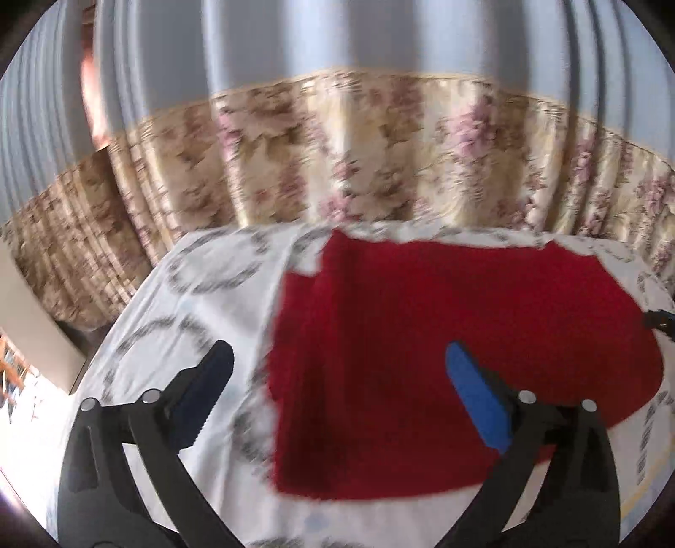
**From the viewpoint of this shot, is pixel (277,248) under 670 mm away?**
Yes.

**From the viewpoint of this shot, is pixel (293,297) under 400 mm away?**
Yes.

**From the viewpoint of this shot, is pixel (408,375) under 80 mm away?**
No.

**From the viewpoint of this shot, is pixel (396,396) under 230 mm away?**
Yes.

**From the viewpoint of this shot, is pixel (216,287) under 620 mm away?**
Yes.

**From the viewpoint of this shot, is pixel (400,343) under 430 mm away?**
Yes.

